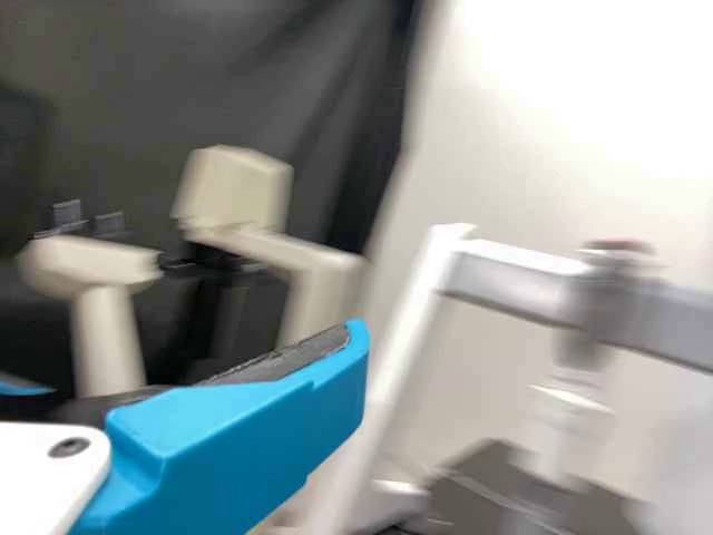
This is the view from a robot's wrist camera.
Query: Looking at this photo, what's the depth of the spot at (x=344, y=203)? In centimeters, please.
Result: Roughly 137.3cm from the viewpoint.
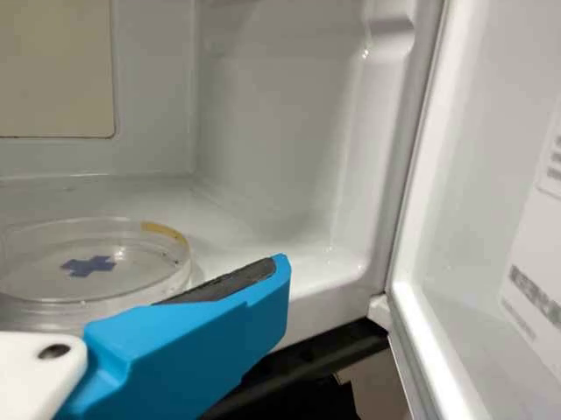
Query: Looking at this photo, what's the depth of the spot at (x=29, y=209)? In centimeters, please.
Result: Roughly 28.9cm from the viewpoint.
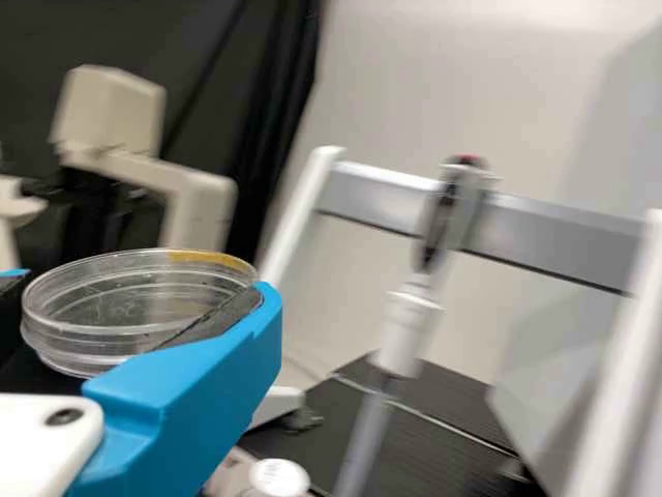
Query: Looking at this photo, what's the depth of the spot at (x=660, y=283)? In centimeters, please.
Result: Roughly 28.2cm from the viewpoint.
